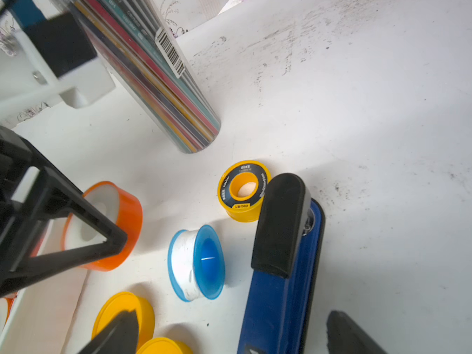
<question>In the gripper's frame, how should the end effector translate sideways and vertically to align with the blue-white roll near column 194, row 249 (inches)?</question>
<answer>left: 0.9 in and down: 1.0 in</answer>
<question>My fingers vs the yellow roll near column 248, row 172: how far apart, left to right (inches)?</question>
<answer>right: 0.8 in</answer>
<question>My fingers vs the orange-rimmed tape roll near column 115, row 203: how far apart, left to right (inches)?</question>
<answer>left: 3.8 in</answer>
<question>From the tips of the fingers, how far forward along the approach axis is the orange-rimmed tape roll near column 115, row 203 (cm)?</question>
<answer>about 11.1 cm</answer>
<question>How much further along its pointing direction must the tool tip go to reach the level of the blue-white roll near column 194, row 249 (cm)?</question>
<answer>about 7.4 cm</answer>
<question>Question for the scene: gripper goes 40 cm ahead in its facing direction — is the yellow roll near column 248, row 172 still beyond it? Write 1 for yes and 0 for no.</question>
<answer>0</answer>
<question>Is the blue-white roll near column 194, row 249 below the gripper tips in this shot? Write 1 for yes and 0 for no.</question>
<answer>0</answer>
